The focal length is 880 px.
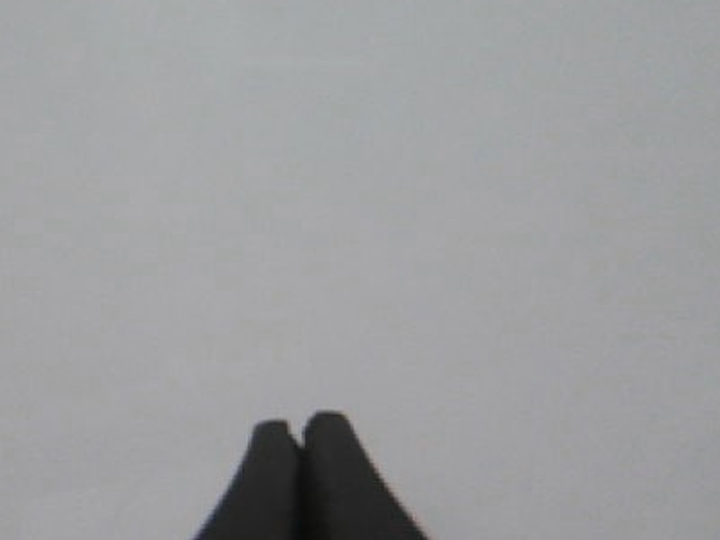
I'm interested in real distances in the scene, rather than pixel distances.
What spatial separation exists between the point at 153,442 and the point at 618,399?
153 millimetres

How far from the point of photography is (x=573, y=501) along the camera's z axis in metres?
0.29

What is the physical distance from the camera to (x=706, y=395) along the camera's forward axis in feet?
1.01

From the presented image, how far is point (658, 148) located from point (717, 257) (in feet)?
0.14

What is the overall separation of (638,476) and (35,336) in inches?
7.86

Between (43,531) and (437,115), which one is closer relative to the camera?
(43,531)

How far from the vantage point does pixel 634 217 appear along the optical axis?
31.1 centimetres

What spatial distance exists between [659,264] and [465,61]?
0.10 m

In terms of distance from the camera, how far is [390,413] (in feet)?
0.94

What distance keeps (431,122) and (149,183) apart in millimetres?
97

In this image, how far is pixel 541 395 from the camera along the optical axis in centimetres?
29.6

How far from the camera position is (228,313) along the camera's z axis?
279 mm

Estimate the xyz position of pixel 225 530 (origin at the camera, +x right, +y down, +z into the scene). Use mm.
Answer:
(-13, 25, 85)

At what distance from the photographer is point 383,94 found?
29.9 cm

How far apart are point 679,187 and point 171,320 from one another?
0.597ft

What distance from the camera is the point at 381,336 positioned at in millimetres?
288

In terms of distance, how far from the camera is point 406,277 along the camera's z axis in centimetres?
29.1

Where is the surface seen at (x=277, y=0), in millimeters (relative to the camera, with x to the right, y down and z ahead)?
(-28, -92, 297)

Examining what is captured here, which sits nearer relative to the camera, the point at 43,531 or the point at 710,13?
the point at 43,531

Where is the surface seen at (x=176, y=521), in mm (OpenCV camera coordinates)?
(-56, 77, 270)

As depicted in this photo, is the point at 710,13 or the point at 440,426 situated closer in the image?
the point at 440,426
